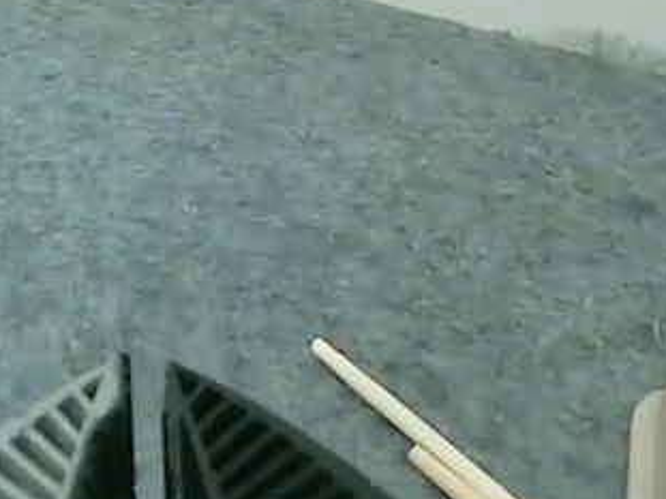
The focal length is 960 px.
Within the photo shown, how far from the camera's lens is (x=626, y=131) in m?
0.391

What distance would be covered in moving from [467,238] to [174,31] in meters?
0.150

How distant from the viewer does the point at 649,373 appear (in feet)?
0.962

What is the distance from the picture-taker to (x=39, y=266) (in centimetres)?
27.6

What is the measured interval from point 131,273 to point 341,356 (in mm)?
66

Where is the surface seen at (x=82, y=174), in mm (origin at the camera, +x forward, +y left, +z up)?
(309, 82, 24)

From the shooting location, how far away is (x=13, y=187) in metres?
0.300

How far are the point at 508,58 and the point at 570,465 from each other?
0.210m

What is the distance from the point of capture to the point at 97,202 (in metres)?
0.300

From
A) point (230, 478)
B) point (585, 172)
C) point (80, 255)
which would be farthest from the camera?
point (585, 172)

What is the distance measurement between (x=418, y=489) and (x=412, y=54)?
21.8 cm

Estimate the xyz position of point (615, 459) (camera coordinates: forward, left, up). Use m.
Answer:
(0.263, -0.073, -0.054)

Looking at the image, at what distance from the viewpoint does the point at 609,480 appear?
257 mm

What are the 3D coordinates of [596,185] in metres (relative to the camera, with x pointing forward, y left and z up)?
(0.360, -0.094, 0.023)

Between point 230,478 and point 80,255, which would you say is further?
point 80,255

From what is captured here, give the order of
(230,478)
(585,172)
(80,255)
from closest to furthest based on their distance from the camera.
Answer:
(230,478), (80,255), (585,172)

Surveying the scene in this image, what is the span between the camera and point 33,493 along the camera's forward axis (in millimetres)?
97

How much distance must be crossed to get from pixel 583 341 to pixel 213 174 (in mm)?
127

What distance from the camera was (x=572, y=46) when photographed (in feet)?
1.502

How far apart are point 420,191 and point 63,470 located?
24.8 centimetres

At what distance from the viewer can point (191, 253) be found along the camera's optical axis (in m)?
0.289

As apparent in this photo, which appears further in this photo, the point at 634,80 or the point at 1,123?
the point at 634,80

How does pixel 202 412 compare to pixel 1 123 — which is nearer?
pixel 202 412
